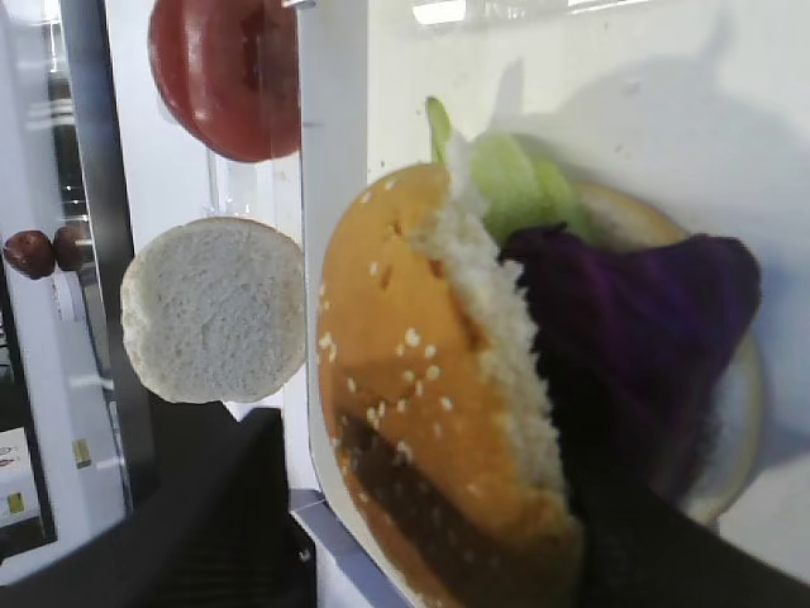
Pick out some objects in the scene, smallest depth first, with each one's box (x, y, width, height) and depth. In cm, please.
- purple cabbage leaf: [501, 227, 260, 275], 11.4 cm
- white tray: [300, 0, 510, 581], 13.0 cm
- white bread bun half: [577, 184, 187, 340], 13.5 cm
- green lettuce leaf: [425, 98, 167, 146], 14.7 cm
- red tomato: [149, 0, 151, 162], 23.7 cm
- white bread bun half: [122, 218, 183, 185], 26.9 cm
- dark red fruit: [3, 231, 51, 49], 103.7 cm

